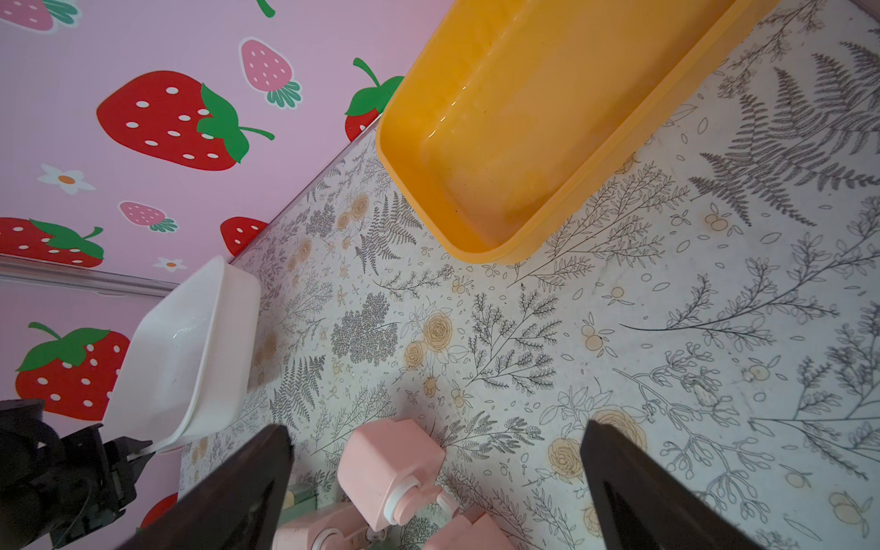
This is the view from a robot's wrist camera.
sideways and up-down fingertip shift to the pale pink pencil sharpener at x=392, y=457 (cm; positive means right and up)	(-3.7, -16.5)
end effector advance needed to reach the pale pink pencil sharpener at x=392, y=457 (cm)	10.7
